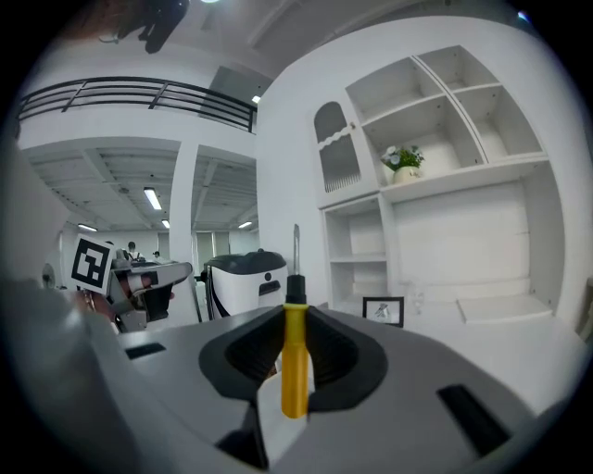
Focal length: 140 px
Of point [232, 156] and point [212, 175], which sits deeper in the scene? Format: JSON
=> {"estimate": "point [212, 175]"}
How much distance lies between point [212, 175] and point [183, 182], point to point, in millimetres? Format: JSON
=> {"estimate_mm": 1112}
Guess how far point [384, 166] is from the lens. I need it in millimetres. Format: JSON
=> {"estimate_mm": 615}
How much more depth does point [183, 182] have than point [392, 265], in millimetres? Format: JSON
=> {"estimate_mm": 682}
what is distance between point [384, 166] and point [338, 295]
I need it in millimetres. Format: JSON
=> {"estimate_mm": 719}
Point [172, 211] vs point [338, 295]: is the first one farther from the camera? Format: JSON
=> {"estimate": true}
